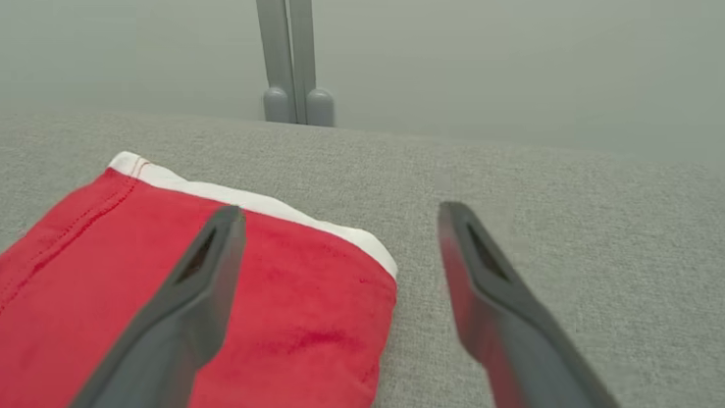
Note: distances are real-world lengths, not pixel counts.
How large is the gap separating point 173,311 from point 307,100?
652mm

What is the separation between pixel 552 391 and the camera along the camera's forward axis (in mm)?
69

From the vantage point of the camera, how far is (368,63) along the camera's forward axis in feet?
2.17

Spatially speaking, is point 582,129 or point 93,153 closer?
point 93,153

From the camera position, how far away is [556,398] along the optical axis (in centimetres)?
6.8

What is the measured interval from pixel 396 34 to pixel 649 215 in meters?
0.41

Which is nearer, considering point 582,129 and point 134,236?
point 134,236

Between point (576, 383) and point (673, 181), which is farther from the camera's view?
point (673, 181)

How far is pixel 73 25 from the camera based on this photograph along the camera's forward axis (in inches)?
26.83

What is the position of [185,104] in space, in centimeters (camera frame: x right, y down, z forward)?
(-27.9, -15.7, 74.5)

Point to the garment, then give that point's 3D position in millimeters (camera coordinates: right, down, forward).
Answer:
(275, 359), at (-32, 58, 181)

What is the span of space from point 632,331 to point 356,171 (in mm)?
181

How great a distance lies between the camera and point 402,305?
0.24 m

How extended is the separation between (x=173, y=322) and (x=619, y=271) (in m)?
0.25

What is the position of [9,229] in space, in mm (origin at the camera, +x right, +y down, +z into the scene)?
(-214, 16, 278)

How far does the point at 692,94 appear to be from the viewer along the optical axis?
623 millimetres

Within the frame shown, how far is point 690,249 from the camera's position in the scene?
28.3 centimetres

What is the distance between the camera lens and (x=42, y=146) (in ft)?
1.16
